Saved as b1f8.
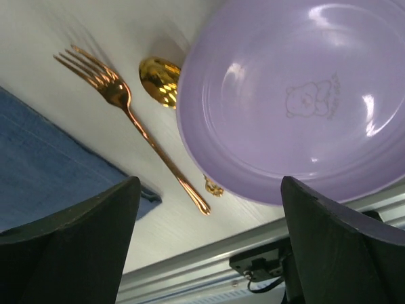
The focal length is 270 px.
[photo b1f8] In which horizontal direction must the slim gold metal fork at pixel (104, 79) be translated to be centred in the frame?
right
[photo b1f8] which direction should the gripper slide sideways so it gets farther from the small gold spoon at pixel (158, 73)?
right
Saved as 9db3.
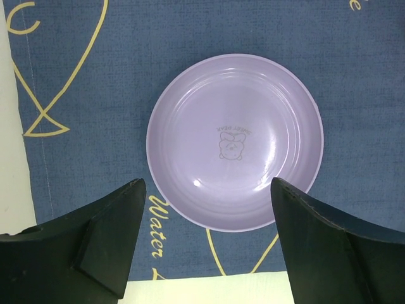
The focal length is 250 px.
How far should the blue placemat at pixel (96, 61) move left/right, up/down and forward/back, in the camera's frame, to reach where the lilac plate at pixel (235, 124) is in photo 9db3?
6.2 inches to the right, 2.7 inches down, 0.7 inches forward
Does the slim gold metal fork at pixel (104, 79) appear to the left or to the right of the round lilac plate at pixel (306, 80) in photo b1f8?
left
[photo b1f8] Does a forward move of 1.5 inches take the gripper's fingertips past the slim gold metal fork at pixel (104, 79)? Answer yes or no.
no
